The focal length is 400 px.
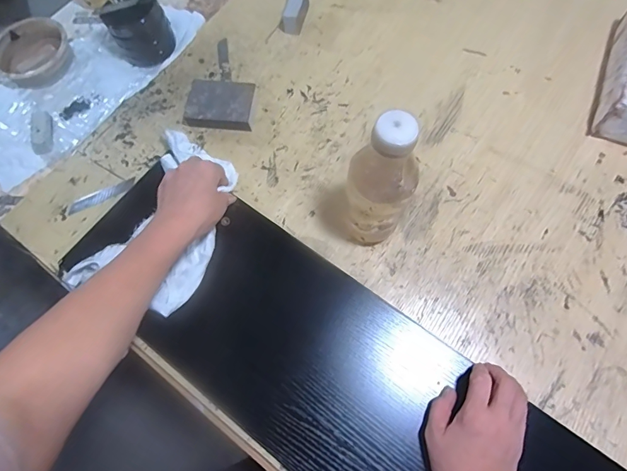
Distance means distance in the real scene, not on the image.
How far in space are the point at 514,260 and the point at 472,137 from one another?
189 mm

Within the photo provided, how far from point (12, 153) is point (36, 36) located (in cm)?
24.5

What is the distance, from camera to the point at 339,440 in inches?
17.38

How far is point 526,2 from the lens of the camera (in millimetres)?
666

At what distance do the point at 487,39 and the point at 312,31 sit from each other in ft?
0.929

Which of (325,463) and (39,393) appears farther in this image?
(325,463)

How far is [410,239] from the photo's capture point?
0.531 m

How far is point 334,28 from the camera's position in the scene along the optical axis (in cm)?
67.1

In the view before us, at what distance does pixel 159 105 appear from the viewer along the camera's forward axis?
640 millimetres

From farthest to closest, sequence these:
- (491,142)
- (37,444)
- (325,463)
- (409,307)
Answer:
(491,142) > (409,307) > (325,463) > (37,444)

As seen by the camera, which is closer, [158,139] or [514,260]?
[514,260]

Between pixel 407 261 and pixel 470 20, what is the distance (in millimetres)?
428

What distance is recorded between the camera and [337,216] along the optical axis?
549mm

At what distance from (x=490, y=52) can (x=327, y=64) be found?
0.258 m

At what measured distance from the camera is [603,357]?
469 mm

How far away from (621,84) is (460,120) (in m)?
0.205

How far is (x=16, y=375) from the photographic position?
29.5 cm

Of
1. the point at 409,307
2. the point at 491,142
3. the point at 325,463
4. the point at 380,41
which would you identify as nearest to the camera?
the point at 325,463

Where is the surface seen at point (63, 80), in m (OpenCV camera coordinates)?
(-0.434, -0.269, 0.690)

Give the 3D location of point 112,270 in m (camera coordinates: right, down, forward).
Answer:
(-0.191, 0.033, 0.379)

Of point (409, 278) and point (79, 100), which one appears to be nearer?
point (409, 278)

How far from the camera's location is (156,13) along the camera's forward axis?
62.7cm

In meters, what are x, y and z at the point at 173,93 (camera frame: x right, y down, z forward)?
(-0.228, -0.231, 0.646)
